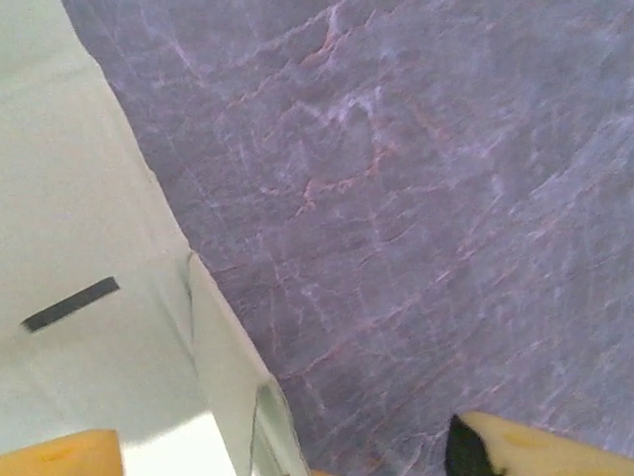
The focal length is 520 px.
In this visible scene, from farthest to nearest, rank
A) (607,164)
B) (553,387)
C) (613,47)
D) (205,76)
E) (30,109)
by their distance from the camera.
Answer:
(553,387) → (607,164) → (613,47) → (205,76) → (30,109)

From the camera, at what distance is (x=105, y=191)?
0.476 feet

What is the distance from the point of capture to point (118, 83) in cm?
14.0

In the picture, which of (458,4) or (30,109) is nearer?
(30,109)

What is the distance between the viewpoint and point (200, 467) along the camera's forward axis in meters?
0.190

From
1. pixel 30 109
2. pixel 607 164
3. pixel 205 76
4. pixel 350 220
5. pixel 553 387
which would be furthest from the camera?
pixel 553 387

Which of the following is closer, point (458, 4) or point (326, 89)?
point (326, 89)

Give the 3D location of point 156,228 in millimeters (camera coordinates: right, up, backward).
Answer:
(-50, 3, -156)

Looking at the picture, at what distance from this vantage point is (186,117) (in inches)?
6.02

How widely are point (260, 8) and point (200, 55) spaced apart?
25 millimetres

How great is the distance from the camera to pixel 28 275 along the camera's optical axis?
0.139 m

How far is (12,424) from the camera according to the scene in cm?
14.7

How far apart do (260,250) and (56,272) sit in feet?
0.218

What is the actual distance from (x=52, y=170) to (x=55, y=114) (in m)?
0.015

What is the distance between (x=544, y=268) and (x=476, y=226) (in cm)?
6.5

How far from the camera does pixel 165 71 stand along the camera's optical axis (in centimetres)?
14.6

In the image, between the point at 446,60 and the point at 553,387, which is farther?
the point at 553,387

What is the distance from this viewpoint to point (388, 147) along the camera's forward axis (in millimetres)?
199

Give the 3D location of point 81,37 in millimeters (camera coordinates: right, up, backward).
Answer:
(-62, 53, -132)

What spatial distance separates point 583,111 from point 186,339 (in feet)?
0.719

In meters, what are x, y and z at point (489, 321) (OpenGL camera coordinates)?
(0.086, -0.042, -0.265)

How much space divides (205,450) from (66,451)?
0.123 meters

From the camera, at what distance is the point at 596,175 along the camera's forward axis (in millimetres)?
284
